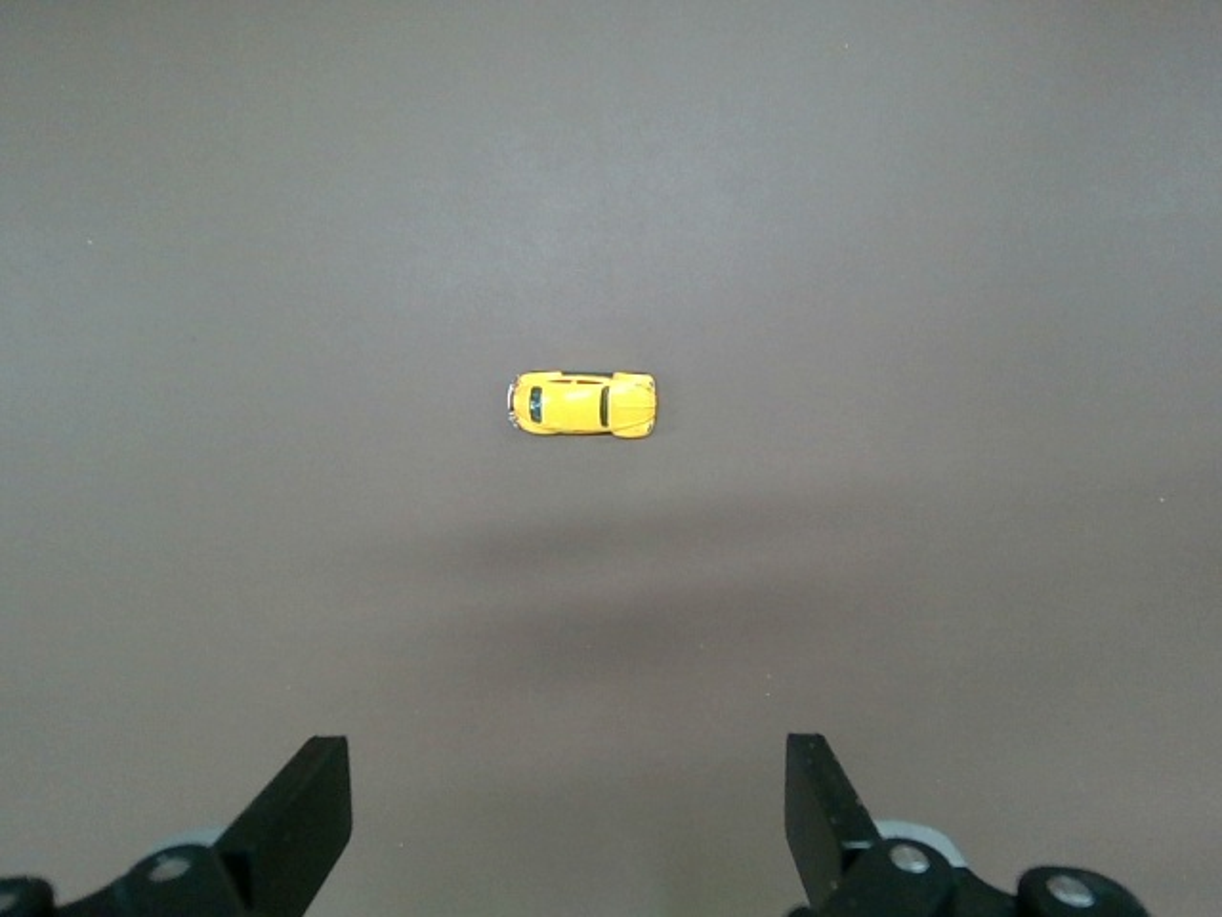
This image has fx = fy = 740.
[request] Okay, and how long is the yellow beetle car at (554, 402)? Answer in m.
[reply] My estimate is 0.109 m.
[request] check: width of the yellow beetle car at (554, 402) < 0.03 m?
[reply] Nope.
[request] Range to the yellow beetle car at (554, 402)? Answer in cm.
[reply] Approximately 53.6 cm.
